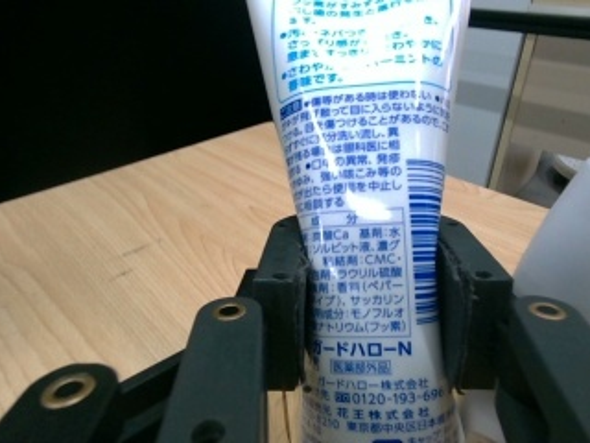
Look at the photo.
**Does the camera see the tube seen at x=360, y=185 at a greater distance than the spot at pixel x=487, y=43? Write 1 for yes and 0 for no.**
0

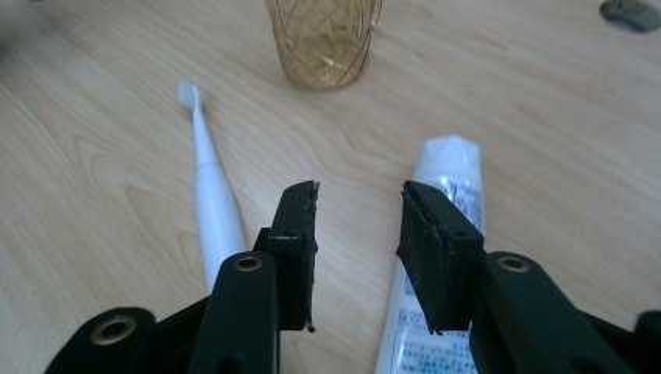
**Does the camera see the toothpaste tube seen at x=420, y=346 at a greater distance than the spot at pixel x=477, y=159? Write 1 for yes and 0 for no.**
0

